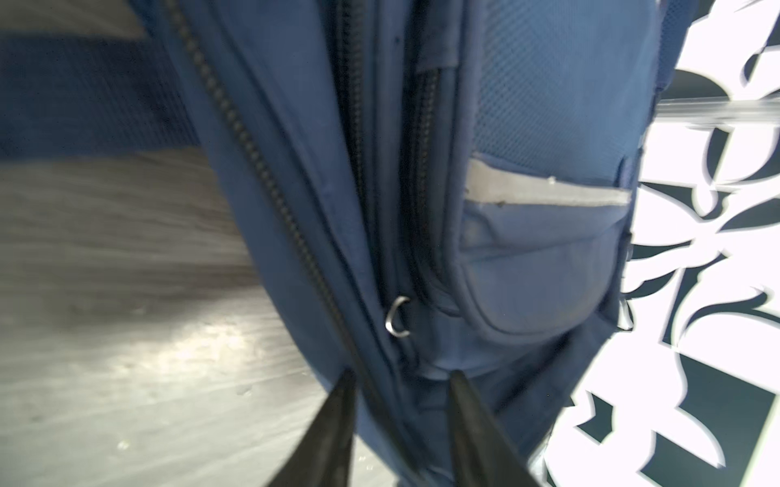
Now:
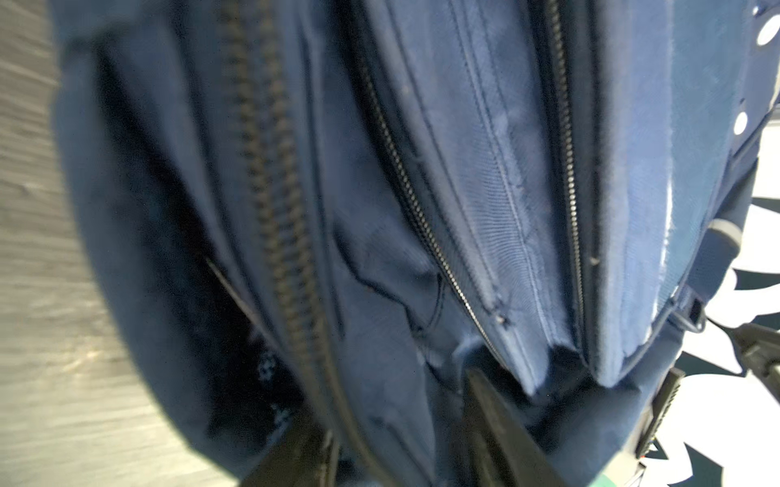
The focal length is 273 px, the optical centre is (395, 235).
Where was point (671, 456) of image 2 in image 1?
[577, 403]
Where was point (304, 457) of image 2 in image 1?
on the gripper
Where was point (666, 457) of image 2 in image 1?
[573, 404]
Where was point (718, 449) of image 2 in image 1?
[608, 392]
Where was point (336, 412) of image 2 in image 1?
moved
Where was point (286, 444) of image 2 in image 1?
on the gripper
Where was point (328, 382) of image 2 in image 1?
moved
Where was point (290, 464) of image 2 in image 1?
on the gripper
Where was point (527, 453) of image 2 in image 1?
on the gripper
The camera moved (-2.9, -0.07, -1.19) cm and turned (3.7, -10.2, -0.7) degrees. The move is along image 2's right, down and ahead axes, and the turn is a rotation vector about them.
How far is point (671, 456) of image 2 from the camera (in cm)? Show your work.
Same point in image 1: (577, 403)
Lens distortion: small, but non-square pixels can throw off triangulation
Depth ≈ 57.3 cm
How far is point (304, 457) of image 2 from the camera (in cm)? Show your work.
Same point in image 1: it moves with the camera, so can't triangulate
Depth ≈ 6.3 cm
